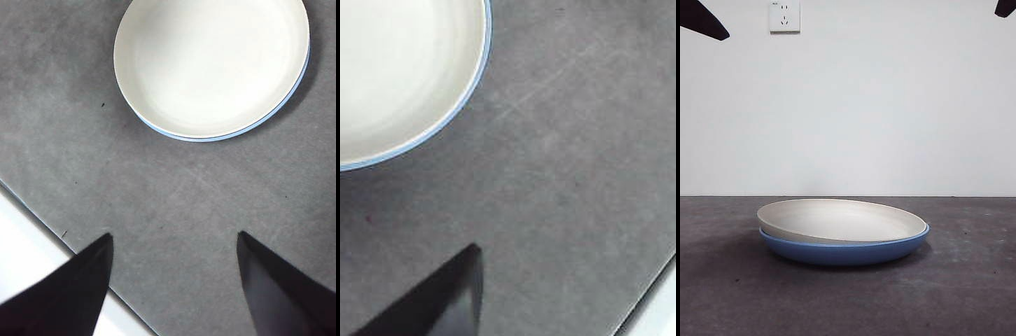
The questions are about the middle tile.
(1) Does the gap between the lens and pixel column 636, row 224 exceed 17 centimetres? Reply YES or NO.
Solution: YES
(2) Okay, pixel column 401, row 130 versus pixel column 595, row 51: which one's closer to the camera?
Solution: Pixel column 401, row 130
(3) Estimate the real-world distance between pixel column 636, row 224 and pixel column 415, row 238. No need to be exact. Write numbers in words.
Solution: Fourteen centimetres
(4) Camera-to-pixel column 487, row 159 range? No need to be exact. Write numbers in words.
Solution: Thirty-five centimetres
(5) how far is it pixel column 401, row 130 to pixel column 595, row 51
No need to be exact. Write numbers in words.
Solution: Sixteen centimetres
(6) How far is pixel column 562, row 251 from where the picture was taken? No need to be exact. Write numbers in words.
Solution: Thirty-five centimetres
